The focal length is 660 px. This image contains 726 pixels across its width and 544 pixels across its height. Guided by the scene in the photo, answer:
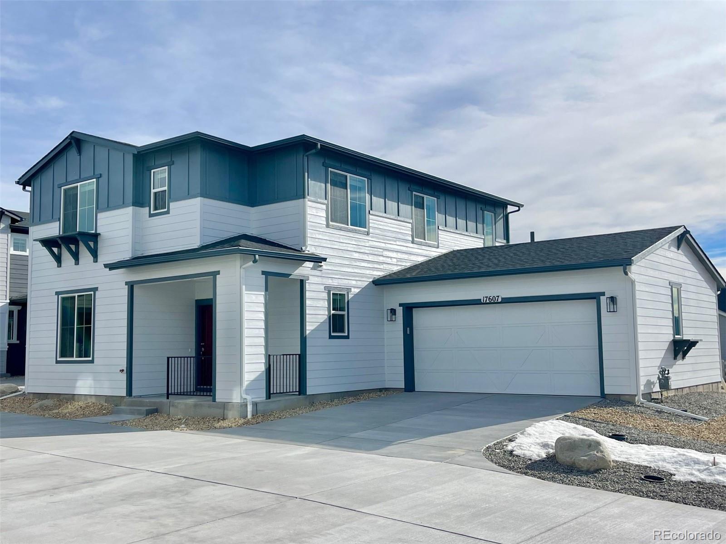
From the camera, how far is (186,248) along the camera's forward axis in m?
15.6

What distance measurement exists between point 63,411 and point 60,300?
10.8 feet

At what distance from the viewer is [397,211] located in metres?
18.9

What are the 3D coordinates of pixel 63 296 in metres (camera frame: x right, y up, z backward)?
(-8.00, -0.65, -17.66)

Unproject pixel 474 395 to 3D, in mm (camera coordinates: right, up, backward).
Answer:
(2645, -2930, -15648)

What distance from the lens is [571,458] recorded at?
326 inches

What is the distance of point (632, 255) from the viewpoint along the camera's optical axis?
14.3 m

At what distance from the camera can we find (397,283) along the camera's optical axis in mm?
17406

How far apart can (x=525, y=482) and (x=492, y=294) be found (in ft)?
28.3

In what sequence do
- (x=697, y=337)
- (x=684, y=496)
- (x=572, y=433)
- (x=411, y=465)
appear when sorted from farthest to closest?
(x=697, y=337), (x=572, y=433), (x=411, y=465), (x=684, y=496)

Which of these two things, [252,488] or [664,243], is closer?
[252,488]

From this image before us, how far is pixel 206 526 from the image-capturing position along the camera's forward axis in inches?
240

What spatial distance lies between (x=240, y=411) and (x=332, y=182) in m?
6.40

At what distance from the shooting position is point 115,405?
15836mm

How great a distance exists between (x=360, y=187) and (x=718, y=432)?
33.5ft

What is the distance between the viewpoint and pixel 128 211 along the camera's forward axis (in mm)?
16422

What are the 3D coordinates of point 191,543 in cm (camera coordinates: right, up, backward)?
(-146, -231, -561)

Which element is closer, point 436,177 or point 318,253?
point 318,253

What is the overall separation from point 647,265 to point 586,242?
6.98 ft

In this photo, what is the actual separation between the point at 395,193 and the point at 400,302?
3338mm

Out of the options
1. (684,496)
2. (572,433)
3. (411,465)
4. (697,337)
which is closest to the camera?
(684,496)

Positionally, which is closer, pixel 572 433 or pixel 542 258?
pixel 572 433

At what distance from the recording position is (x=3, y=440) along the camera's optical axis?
39.2ft
